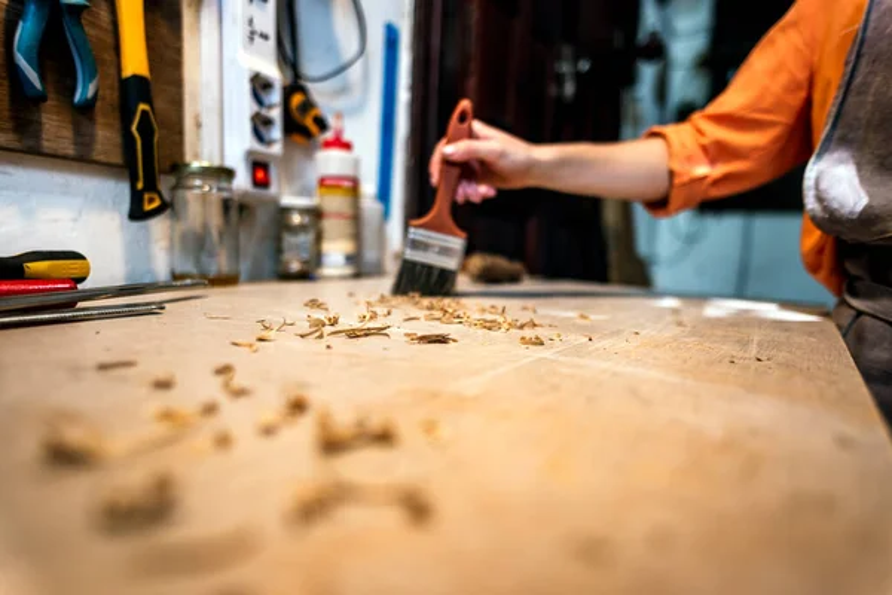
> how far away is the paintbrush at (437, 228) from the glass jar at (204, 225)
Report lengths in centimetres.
26.7
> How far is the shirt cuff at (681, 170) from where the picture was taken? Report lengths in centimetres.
73.7
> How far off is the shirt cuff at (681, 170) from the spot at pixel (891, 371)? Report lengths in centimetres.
31.8
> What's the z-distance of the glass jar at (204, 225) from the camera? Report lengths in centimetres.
69.6
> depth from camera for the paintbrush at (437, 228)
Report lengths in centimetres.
65.8
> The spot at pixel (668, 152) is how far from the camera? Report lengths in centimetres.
75.2
